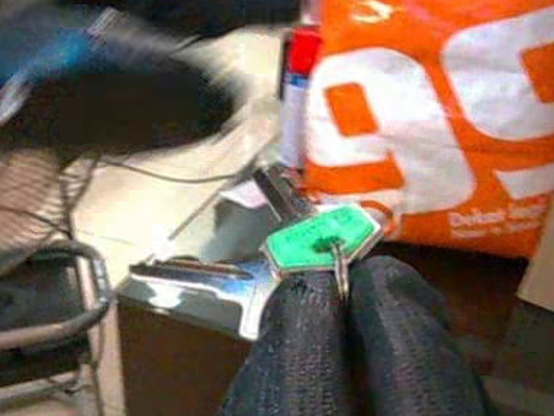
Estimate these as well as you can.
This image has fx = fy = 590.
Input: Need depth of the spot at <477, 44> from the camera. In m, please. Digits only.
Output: 0.545
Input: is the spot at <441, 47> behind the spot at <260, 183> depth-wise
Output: No
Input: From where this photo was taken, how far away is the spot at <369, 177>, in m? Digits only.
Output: 0.631
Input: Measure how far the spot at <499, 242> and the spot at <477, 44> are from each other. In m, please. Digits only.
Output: 0.211
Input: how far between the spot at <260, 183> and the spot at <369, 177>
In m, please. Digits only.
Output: 0.185
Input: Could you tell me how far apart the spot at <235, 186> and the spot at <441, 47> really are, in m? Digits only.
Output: 0.320
